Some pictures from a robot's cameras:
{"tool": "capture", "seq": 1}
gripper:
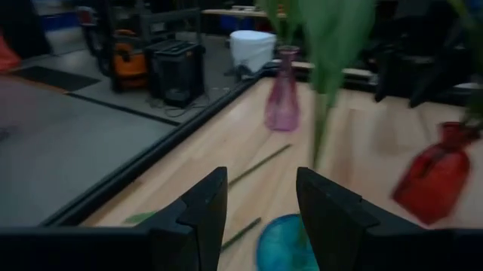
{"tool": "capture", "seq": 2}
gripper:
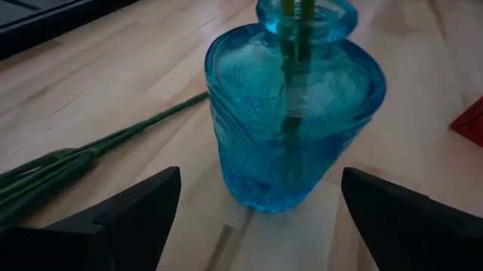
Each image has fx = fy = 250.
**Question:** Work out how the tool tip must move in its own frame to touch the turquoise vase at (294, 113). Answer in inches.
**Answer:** right: 0.3 inches, up: 1.4 inches, back: 0.7 inches

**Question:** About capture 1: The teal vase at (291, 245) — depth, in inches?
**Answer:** ~6.6 inches

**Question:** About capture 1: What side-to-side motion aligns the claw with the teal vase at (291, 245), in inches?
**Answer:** right: 0.9 inches

